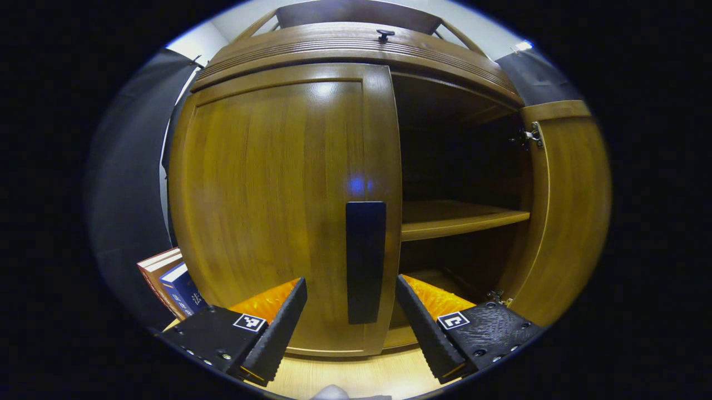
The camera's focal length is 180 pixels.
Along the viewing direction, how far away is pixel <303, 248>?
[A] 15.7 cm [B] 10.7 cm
A
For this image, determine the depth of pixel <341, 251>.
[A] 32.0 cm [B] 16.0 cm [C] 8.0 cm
B
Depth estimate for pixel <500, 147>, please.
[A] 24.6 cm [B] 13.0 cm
A
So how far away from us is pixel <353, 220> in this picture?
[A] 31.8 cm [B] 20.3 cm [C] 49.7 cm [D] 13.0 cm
D
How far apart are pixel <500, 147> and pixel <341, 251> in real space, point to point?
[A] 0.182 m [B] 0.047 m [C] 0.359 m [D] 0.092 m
C
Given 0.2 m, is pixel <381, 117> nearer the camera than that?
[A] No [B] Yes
B
